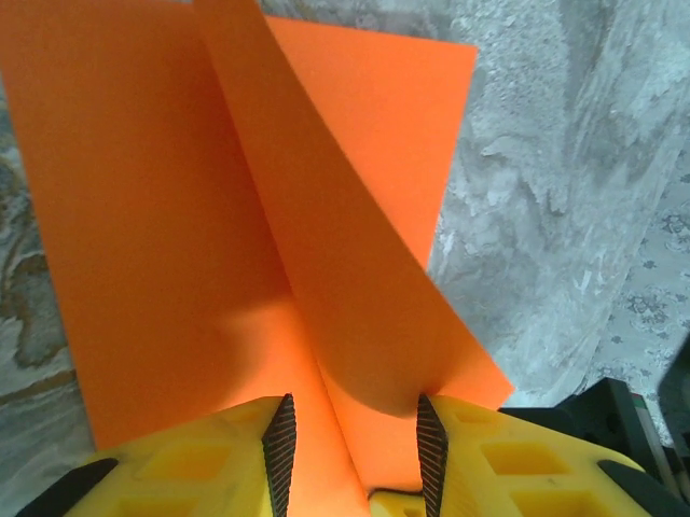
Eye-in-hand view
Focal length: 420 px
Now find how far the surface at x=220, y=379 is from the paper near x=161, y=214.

0.041 m

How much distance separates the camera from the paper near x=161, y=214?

0.070 m

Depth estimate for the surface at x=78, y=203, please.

0.061 m

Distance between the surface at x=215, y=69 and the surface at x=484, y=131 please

0.098 m

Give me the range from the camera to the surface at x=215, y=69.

0.067 m

